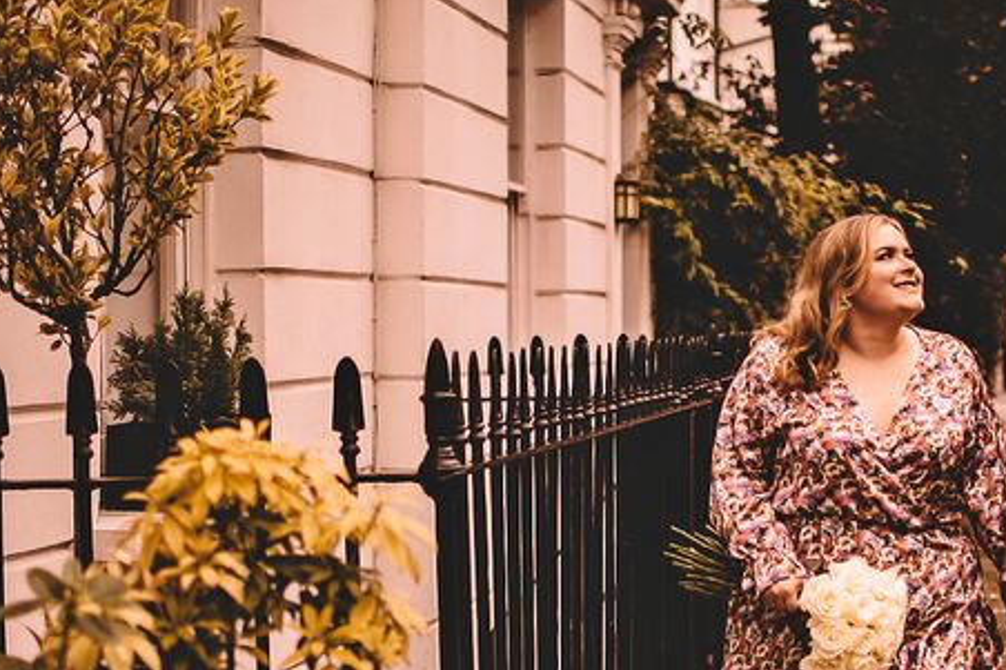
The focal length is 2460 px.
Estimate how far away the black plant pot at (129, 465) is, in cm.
726.6
